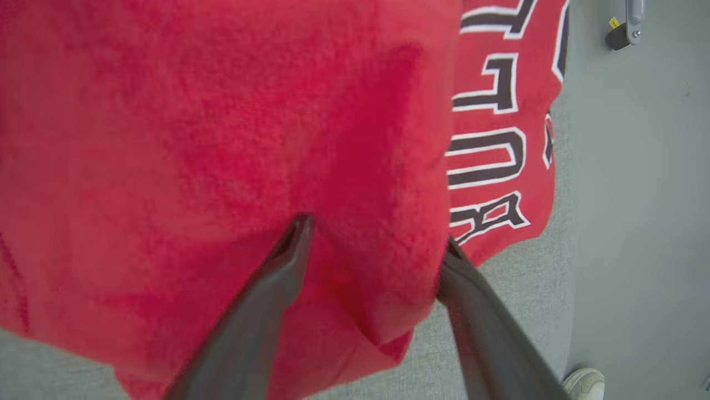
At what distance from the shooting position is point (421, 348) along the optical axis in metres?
0.138

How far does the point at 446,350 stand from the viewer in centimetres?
14.2

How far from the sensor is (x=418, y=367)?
0.139 m

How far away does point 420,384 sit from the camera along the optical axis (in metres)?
0.141

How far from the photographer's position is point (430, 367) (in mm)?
141

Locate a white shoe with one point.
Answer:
(583, 382)
